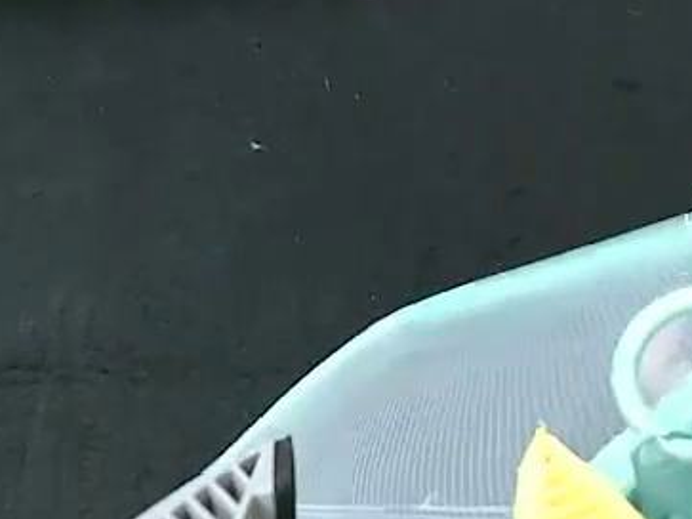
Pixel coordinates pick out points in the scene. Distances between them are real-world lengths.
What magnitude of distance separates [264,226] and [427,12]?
145mm

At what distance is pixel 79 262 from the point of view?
1.174 feet

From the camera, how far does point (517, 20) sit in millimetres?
436

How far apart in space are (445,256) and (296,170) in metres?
0.08

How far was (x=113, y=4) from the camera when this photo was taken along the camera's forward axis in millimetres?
428

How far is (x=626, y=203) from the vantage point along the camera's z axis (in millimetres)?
386

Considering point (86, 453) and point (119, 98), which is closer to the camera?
point (86, 453)

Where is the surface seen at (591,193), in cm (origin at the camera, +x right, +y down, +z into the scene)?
(10.8, -2.9, 38.7)

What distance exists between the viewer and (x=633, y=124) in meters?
0.41

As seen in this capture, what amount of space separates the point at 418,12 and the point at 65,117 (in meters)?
0.17

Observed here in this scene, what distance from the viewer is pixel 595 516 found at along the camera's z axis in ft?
0.36

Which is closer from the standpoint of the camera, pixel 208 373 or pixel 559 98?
pixel 208 373

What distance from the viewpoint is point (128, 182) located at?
1.242 feet

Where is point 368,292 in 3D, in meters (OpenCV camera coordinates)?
(0.009, 0.014, 0.358)

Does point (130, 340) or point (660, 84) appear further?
point (660, 84)

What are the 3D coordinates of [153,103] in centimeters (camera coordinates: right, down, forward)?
(-8.8, -7.0, 40.0)

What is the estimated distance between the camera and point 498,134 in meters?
0.40

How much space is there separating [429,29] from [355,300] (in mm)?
152

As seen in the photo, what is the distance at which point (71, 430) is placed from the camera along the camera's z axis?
32.3cm

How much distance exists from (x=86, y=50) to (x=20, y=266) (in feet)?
0.38

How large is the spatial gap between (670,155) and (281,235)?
180 millimetres
